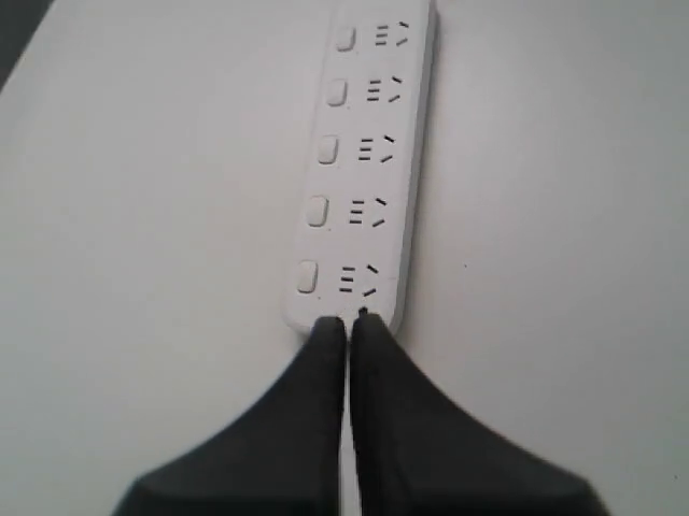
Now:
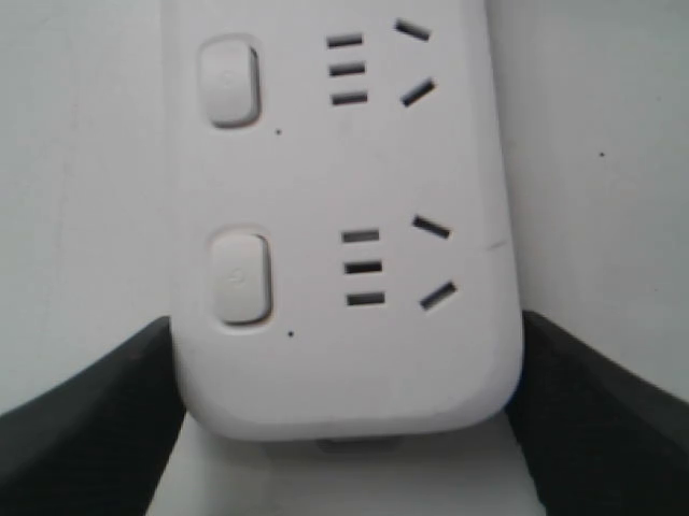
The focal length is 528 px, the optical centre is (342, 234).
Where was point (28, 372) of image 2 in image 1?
[230, 310]
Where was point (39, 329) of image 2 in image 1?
[238, 294]
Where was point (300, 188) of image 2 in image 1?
[341, 259]
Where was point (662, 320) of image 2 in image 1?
[476, 343]
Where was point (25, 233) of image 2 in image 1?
[242, 256]
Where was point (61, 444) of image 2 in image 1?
on the gripper
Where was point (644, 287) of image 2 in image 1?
[472, 328]
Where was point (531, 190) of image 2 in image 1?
[438, 280]
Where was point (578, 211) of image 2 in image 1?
[455, 292]
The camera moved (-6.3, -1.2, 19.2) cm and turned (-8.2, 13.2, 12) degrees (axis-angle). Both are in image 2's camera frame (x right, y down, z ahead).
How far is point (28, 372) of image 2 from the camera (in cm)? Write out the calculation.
Same point in image 1: (230, 310)
Lens distortion: small
With the camera's turn undone = (230, 310) rotated by (8.2, -13.2, -12) degrees = (109, 273)
Parallax in y = 273 − 372 = -99 px
Pixels from centre = 273 − 234 = 39 px
Depth = (focal length × move down − pixels from centre × move ahead) ÷ parallax = (528 × (-1.2) − 39 × 19.2) ÷ (-99) = (-633.6 − 748.8) ÷ (-99) = -1382.4 ÷ (-99) = 14.0 cm
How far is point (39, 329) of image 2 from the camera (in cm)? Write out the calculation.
Same point in image 1: (238, 294)
Lens distortion: small
With the camera's turn undone = (238, 294) rotated by (8.2, -13.2, -12) degrees = (114, 255)
Parallax in x = 114 − 39 = 75 px
Pixels from centre = 114 − 342 = -228 px
Depth = (focal length × move right − pixels from centre × move ahead) ÷ parallax = (528 × (-6.3) − (-228) × 19.2) ÷ 75 = (-3326.4 − (-4377.6)) ÷ 75 = 1051.2 ÷ 75 = 14.0 cm
